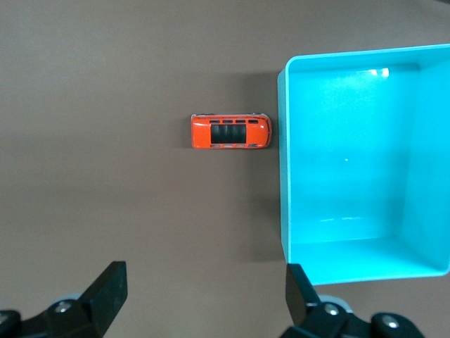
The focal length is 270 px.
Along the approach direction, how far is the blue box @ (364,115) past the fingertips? 0.286m.
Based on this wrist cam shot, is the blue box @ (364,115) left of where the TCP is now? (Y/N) N.
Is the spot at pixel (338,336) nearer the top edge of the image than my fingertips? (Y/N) N.
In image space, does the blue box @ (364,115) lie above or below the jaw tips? Above.
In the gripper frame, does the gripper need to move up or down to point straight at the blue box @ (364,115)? Up.
